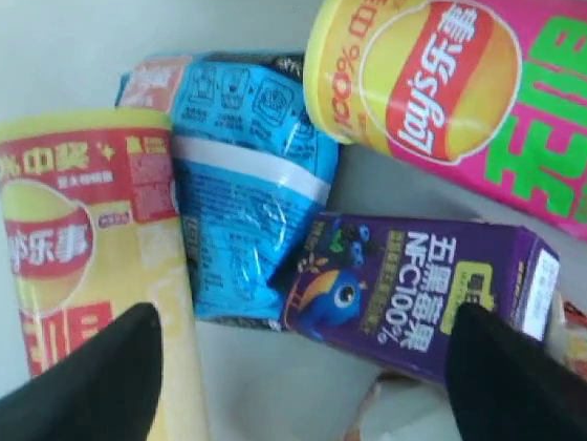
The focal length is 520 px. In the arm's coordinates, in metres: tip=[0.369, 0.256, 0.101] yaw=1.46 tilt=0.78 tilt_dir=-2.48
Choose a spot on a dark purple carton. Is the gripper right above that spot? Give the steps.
Dark purple carton: pixel (425, 288)
Where the gripper would land: (391, 329)
Error right in the image ≈ 0.011 m
Error up in the image ≈ 0.013 m
Image right, in the arm's axes = (cos(yaw), sin(yaw)) = (cos(1.46), sin(1.46)) = (0.111, 0.994)
Image up, in the arm's axes = (-sin(yaw), cos(yaw)) = (-0.994, 0.111)
Move = error right · image right + error up · image up = 0.011 · (0.111, 0.994) + 0.013 · (-0.994, 0.111) = (-0.012, 0.012) m
New position = tip + move = (0.369, 0.256) + (-0.012, 0.012) = (0.357, 0.268) m
Length of the move = √((-0.012)² + 0.012²) = 0.017 m
Lined up (within 0.02 m)? 0.017 < 0.02, so yes
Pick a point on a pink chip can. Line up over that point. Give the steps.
Pink chip can: pixel (519, 109)
Where the gripper would land: (391, 329)
Error right in the image ≈ 0.043 m
Error up in the image ≈ 0.060 m
Image right, in the arm's axes = (cos(yaw), sin(yaw)) = (cos(1.46), sin(1.46)) = (0.111, 0.994)
Image up, in the arm's axes = (-sin(yaw), cos(yaw)) = (-0.994, 0.111)
Move = error right · image right + error up · image up = 0.043 · (0.111, 0.994) + 0.060 · (-0.994, 0.111) = (-0.055, 0.049) m
New position = tip + move = (0.369, 0.256) + (-0.055, 0.049) = (0.314, 0.305) m
Length of the move = √((-0.055)² + 0.049²) = 0.074 m
Lined up before moving (within 0.02 m)? 0.074 ≥ 0.02, so no
